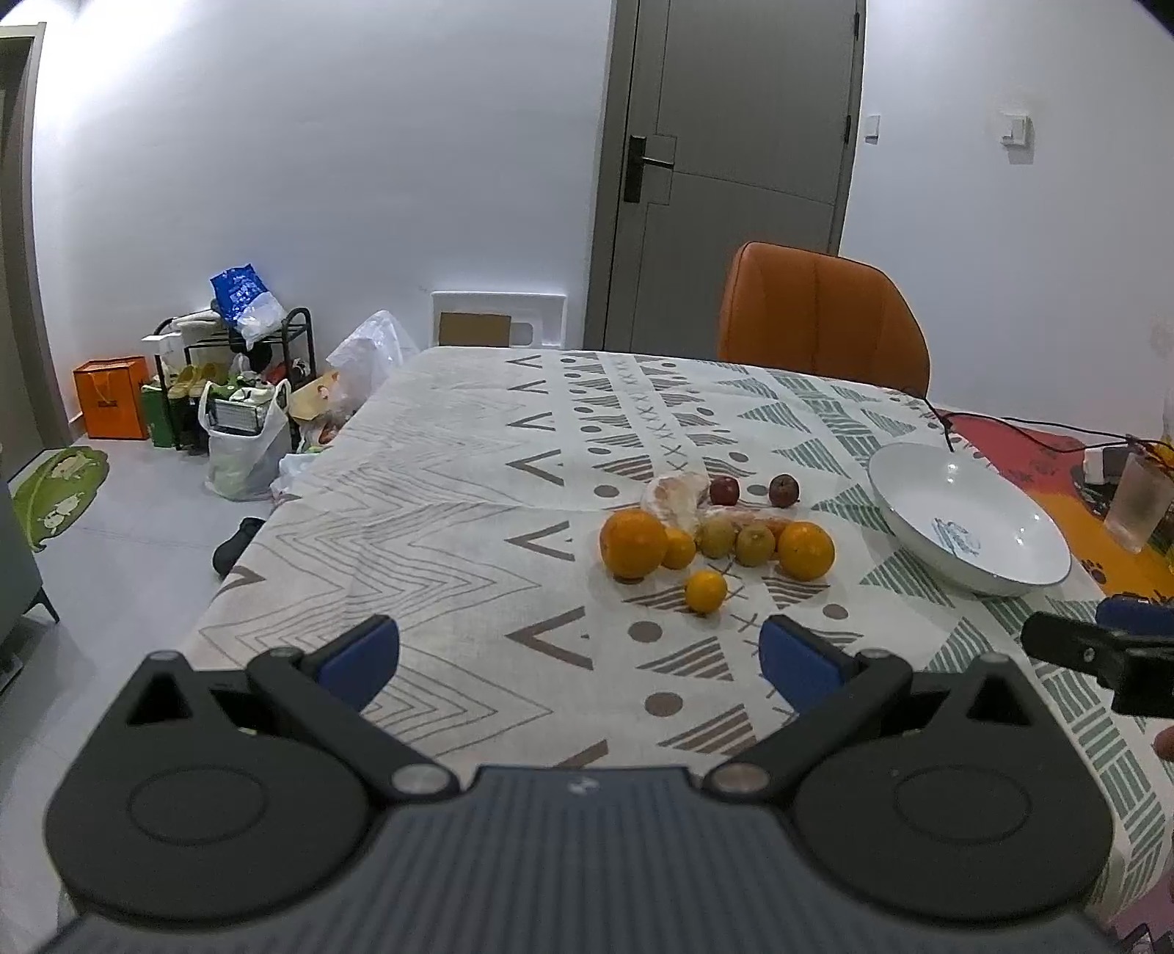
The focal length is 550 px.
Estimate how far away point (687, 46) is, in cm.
133.4
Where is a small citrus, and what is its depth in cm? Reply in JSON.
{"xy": [706, 584], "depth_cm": 30.2}
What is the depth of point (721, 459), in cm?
46.1
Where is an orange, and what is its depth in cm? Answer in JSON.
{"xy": [633, 541], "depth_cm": 31.2}
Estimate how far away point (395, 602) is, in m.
0.288
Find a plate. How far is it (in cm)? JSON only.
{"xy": [963, 521], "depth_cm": 40.8}
